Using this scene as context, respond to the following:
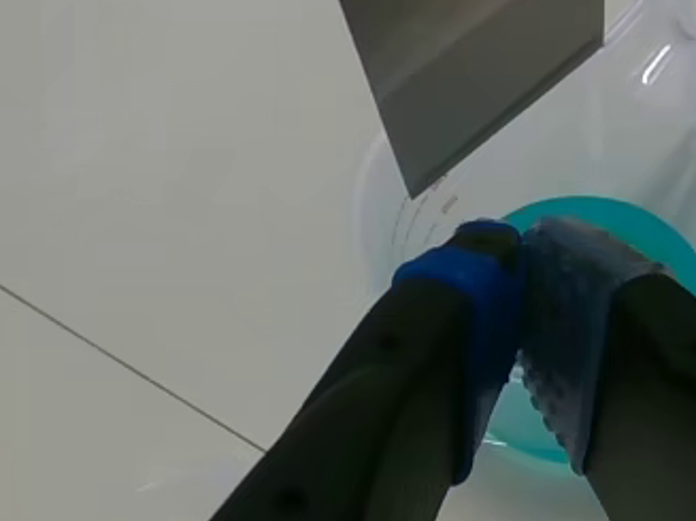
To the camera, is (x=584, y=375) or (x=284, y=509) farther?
(x=584, y=375)

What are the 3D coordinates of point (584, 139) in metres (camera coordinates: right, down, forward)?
(0.072, -0.037, 0.248)

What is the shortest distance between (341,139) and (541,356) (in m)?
0.232

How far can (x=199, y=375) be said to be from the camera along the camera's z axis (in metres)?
0.310

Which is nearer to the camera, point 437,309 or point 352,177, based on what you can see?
point 437,309

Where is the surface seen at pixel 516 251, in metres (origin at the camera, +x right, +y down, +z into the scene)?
(0.025, -0.001, 0.123)

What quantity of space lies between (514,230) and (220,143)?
254 millimetres

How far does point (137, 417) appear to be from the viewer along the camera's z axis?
31.0cm

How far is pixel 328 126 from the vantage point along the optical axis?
0.350 meters

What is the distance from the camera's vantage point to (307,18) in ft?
1.269

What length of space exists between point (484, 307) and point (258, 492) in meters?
0.048

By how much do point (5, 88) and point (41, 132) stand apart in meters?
0.043

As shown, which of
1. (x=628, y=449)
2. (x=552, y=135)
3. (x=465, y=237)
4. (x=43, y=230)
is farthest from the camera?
(x=43, y=230)

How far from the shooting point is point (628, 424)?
9.9cm

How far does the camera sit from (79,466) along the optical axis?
30.8 cm

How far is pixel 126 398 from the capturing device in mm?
315

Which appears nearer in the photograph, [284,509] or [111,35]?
[284,509]

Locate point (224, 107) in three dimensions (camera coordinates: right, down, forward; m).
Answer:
(-0.053, -0.067, 0.373)

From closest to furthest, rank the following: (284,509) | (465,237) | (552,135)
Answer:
(284,509) → (465,237) → (552,135)

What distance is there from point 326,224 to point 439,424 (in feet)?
0.753

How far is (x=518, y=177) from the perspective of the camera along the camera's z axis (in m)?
0.261

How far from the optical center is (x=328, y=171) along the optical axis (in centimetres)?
33.8

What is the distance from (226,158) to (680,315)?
282 mm
